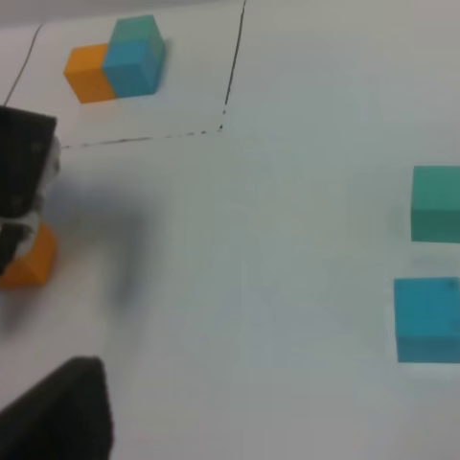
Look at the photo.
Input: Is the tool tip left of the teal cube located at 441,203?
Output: Yes.
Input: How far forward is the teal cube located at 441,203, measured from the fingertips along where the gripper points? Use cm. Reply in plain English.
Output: The axial distance from the jaws to the teal cube located at 441,203 is 26.8 cm.
